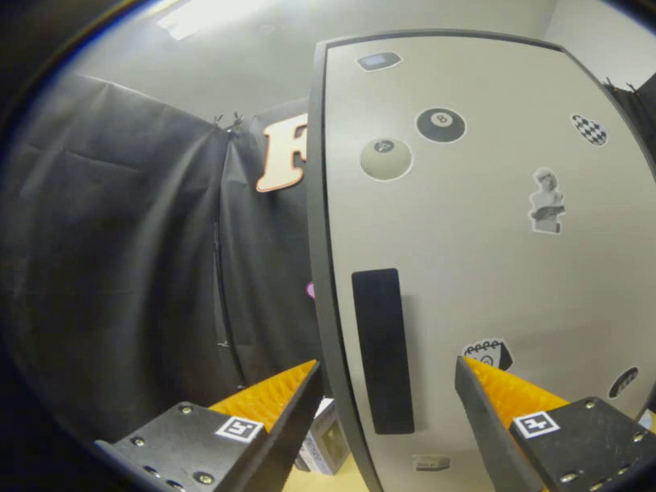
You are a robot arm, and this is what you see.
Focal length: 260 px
Guess how far the tall black handle near x=383, y=350 is from the lens.
(A) 0.26 m (B) 0.17 m
(B)
What distance is the cabinet door near x=507, y=266 from the camera at?
(A) 0.07 m (B) 0.16 m
(B)
How much distance lies between the tall black handle near x=383, y=350 and the cabinet door near x=507, y=266, point to point?
(A) 0.23 m (B) 0.12 m
(B)
Check whether point x=475, y=185 lies at a greater depth than point x=254, y=339.
(A) Yes (B) No
(B)
Need to know if point x=524, y=275 is further from the camera than point x=207, y=300.
(A) No (B) Yes
(A)
Does point x=376, y=342 fall at a range of less than 0.071 m from the camera?
(A) No (B) Yes
(A)
